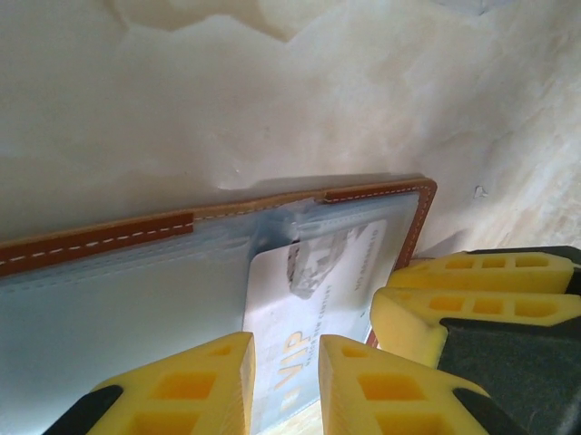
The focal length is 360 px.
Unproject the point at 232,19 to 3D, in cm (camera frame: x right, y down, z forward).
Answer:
(-1.0, -4.1, 7.2)

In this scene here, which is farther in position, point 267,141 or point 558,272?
point 558,272

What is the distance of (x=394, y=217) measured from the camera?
5.21 inches

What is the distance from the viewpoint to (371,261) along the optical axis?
136 mm

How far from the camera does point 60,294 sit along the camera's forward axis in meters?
0.08

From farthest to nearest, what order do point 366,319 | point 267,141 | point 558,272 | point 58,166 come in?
point 366,319 → point 558,272 → point 267,141 → point 58,166

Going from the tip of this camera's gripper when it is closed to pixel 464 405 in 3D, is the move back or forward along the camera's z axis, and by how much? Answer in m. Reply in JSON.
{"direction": "back", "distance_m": 0.035}

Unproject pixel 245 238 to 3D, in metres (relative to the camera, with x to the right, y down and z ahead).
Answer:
(-0.011, 0.005, 0.097)

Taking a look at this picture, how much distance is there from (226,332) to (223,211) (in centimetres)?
3.9

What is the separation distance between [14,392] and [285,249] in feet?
0.24

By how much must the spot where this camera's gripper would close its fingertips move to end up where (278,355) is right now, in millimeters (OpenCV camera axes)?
(-3, 13, 31)

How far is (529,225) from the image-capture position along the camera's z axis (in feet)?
0.80

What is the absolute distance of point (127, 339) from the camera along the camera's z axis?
9.2 centimetres

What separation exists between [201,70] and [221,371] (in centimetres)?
6.1

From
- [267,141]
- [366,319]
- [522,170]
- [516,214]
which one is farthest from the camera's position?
[516,214]

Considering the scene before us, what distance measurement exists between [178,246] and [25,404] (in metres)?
0.05

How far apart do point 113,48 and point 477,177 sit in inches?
6.26

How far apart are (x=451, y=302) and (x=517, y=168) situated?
113mm

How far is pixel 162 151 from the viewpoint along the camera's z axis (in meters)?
0.08

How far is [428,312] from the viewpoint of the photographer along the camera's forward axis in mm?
110

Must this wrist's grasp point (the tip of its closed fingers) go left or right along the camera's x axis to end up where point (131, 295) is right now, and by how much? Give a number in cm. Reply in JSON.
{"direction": "left", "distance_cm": 3.8}

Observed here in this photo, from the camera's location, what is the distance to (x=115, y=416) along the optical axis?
0.183ft

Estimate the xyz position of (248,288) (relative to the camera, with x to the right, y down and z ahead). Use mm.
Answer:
(-11, 20, 104)

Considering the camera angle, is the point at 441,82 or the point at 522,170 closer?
the point at 441,82

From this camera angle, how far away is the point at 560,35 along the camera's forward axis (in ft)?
0.48

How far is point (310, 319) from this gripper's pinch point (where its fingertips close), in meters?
0.04

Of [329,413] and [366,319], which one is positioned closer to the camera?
[329,413]
